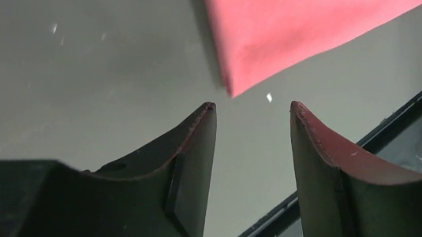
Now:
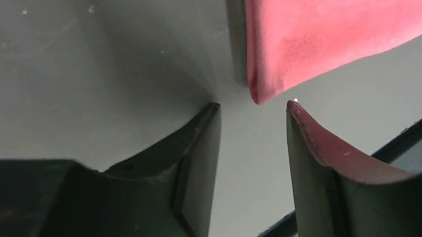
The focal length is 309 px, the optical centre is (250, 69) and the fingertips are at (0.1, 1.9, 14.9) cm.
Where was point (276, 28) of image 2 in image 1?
[236, 38]
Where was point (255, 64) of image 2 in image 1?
[226, 67]
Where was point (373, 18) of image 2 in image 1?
[315, 23]
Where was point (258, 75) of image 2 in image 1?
[228, 74]
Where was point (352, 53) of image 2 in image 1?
[303, 52]
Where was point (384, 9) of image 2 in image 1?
[323, 15]
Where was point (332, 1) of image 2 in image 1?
[278, 14]
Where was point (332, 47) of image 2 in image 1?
[285, 49]
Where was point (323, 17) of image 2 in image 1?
[273, 27]
